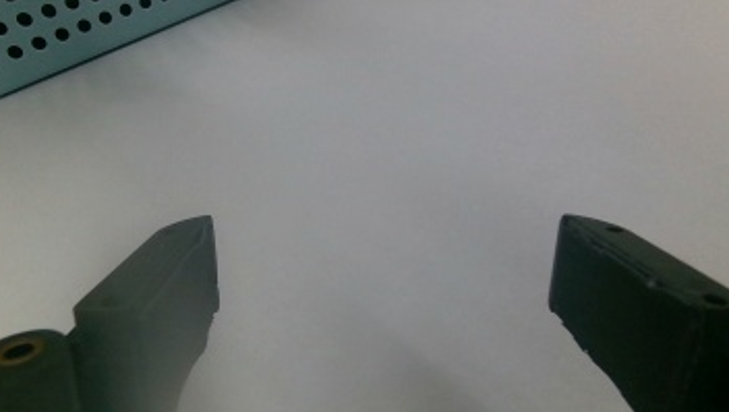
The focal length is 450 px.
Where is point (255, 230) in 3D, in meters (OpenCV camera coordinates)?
(-0.048, 0.011, 0.196)

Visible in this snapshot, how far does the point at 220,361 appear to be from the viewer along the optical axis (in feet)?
0.510

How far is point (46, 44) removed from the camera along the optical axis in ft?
0.931

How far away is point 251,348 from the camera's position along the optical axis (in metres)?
0.158

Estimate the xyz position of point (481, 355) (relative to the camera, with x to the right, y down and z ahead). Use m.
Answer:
(0.039, 0.051, 0.153)

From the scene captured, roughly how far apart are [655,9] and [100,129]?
0.359m

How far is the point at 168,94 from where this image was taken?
0.274 meters

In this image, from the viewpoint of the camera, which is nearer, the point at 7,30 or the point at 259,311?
the point at 259,311

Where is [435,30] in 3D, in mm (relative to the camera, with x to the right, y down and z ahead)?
(48, -119, 308)

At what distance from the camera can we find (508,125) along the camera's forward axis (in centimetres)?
23.5

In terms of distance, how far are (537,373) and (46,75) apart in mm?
339

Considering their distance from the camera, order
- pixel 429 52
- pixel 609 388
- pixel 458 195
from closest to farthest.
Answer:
pixel 609 388, pixel 458 195, pixel 429 52

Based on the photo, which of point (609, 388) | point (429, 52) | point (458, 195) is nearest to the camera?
point (609, 388)

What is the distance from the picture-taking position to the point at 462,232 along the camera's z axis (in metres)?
0.189

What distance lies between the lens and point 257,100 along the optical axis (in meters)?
0.265

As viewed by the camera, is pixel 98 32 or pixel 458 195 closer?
pixel 458 195

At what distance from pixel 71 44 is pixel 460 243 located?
0.288 metres

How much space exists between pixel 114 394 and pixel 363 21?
1.004 feet

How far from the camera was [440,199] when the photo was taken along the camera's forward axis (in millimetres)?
203

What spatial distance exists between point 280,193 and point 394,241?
0.060 meters

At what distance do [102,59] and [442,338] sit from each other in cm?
30.2

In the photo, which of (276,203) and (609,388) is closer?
(609,388)

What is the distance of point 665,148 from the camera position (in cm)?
21.7
